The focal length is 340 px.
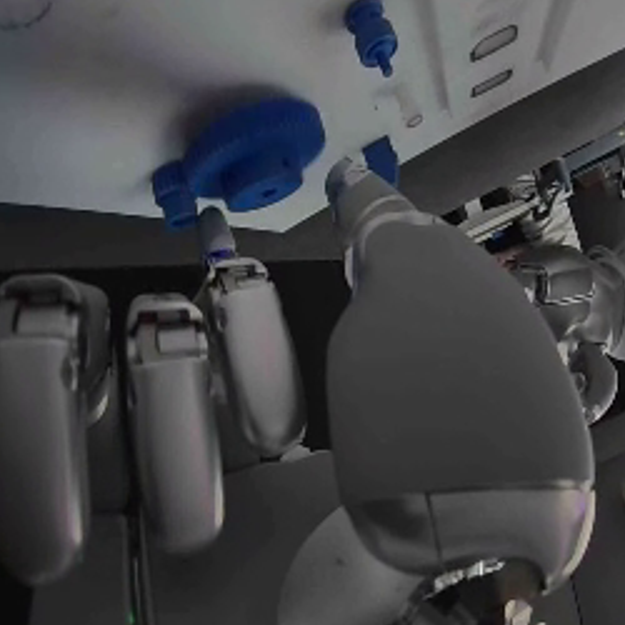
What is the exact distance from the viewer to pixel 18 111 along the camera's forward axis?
0.228 feet

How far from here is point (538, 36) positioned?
0.121m

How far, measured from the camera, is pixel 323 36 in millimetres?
98

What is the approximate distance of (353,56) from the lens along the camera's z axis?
0.371 ft

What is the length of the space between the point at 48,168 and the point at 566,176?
1.354 m

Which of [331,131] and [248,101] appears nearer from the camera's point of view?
[248,101]

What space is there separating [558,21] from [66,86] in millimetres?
200

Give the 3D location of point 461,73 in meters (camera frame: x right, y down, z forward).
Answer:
(0.070, -0.087, 0.132)

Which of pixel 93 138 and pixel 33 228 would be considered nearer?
pixel 93 138

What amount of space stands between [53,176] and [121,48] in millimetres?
60

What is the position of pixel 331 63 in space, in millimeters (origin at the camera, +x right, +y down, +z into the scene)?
(7, -75, 113)

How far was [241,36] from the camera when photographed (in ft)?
0.284

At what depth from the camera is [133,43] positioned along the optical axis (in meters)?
0.072

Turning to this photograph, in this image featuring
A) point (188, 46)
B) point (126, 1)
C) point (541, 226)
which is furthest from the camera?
point (541, 226)

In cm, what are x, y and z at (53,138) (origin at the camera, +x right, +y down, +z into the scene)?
(-8.8, -4.4, 8.7)

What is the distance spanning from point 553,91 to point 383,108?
0.573 ft

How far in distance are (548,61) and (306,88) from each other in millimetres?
145

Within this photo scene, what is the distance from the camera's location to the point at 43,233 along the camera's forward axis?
0.480 feet

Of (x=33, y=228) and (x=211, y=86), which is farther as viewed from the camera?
(x=33, y=228)

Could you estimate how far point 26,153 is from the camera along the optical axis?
0.280 ft

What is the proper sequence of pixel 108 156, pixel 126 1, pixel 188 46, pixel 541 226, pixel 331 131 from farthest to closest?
pixel 541 226
pixel 331 131
pixel 108 156
pixel 188 46
pixel 126 1

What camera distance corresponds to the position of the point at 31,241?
146mm

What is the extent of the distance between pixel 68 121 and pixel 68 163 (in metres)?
0.022
